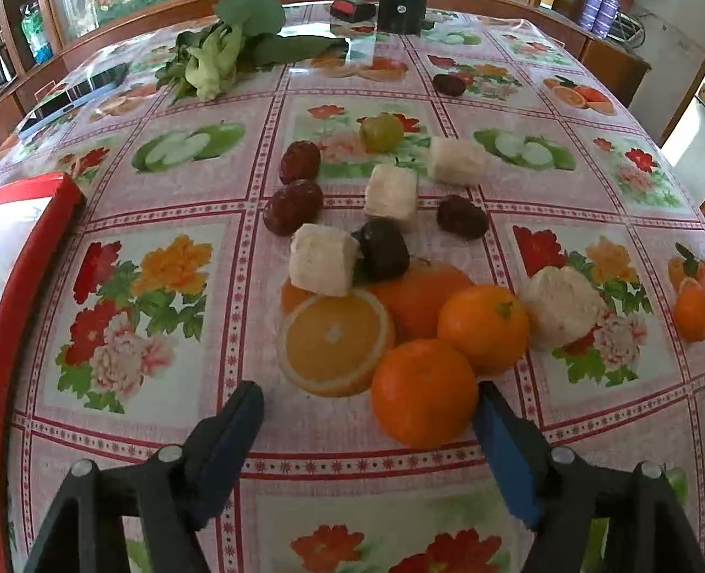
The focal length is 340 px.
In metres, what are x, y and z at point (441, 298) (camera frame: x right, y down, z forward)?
(0.038, 0.005, 0.143)

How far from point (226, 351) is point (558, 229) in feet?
0.60

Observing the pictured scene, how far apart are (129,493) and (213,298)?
94 mm

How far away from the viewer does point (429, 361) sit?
0.10 m

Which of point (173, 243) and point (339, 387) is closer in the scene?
point (339, 387)

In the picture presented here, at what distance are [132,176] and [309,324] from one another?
0.16 meters

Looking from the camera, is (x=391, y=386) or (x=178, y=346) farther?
(x=178, y=346)

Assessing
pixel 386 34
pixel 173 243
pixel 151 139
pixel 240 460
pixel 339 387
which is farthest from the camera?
pixel 386 34

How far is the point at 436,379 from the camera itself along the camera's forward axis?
3.78 inches

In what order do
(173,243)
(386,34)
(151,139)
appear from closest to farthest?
(173,243) < (151,139) < (386,34)

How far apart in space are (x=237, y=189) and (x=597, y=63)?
144.4 cm

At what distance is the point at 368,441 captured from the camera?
113 millimetres

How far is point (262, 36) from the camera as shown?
0.27 m

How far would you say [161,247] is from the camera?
152 mm

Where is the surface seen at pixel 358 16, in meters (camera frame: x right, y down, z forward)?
(0.003, -0.353, 0.335)

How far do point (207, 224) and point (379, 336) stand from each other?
0.10 meters

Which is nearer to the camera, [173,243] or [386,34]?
[173,243]

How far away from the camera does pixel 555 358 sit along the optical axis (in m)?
0.13

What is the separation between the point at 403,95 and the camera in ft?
0.76

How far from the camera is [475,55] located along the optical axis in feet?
0.97

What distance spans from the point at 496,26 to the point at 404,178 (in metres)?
0.45

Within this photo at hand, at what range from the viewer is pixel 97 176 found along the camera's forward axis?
18.5 cm

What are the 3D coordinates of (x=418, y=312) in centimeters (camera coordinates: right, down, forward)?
(2.7, 1.1, 13.9)
